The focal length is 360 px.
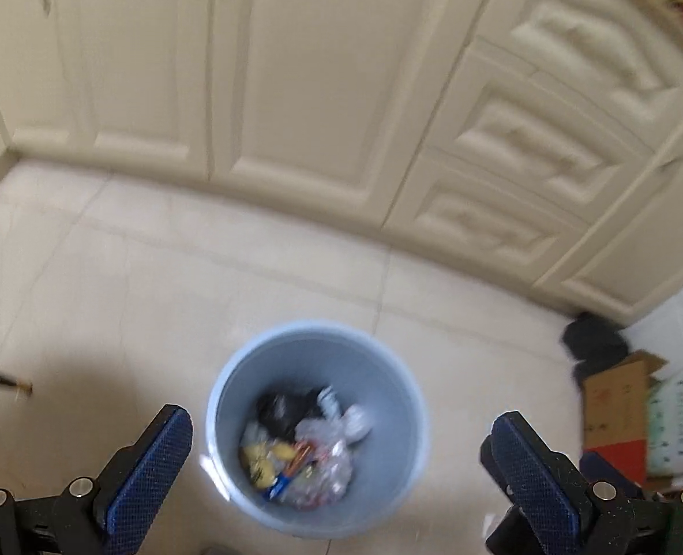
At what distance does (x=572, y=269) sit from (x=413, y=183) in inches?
11.97

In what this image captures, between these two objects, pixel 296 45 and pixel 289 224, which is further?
pixel 289 224

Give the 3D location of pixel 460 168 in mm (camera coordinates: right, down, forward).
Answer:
(151, -141, 444)

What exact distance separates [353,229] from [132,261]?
1.137 feet

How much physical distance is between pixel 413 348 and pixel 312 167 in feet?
0.976

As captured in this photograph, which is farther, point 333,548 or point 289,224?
point 289,224

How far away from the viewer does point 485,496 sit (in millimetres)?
419

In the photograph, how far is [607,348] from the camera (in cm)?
57.6

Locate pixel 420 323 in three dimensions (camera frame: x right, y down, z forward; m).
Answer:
(0.121, 0.069, 0.555)

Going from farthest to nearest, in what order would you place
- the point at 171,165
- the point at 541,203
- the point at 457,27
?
the point at 171,165, the point at 541,203, the point at 457,27

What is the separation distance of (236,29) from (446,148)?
0.948ft

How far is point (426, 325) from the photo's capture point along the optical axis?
55.6 cm

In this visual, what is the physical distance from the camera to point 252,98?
42.0cm

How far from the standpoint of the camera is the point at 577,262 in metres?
0.508

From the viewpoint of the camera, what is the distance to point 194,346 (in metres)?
0.443

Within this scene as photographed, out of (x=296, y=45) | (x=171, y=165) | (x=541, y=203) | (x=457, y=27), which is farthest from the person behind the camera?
(x=171, y=165)

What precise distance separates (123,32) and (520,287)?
2.409 ft

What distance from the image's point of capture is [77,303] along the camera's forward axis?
1.393 feet

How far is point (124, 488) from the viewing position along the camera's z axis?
6.1cm

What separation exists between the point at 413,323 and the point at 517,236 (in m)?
0.209

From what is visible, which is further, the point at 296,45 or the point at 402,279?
the point at 402,279

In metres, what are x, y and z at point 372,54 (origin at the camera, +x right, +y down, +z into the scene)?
(0.033, -0.242, 0.345)

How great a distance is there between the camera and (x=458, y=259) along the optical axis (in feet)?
1.926
